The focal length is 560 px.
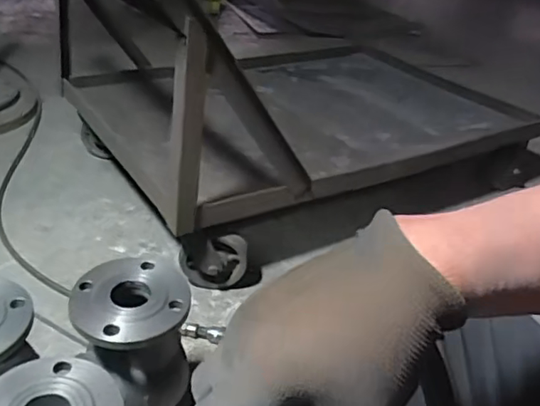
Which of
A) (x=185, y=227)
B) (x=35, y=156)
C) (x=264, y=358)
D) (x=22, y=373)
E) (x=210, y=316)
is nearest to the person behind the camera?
(x=264, y=358)

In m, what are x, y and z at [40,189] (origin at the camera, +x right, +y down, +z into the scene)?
(-0.600, -0.036, 1.430)

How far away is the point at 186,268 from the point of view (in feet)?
3.805

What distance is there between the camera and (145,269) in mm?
784

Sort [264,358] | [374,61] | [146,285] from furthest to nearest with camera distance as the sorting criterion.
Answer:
[374,61] > [146,285] > [264,358]

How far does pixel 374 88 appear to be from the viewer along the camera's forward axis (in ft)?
6.122

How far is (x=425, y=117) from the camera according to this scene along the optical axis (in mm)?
1713

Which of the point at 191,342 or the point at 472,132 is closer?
the point at 191,342

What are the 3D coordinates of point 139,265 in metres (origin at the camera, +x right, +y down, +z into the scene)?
(-0.185, 0.087, 0.787)

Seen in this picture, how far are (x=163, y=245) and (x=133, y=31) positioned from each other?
0.625 m

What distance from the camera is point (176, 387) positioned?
0.829m

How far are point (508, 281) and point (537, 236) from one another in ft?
0.105

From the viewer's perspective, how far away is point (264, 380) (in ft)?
0.861

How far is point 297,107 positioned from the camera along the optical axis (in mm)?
1659

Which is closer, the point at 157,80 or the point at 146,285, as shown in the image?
the point at 146,285

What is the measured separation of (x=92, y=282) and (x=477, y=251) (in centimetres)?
57.9

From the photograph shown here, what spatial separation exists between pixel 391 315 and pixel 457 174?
148.2 centimetres

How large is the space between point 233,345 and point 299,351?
3.3cm

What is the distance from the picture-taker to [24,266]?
1148 millimetres

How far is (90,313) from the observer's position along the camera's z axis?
703 millimetres

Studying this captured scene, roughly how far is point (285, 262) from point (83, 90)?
0.692 metres

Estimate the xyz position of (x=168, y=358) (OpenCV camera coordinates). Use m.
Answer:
(-0.142, 0.214, 0.792)

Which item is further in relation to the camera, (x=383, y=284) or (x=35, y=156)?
(x=35, y=156)
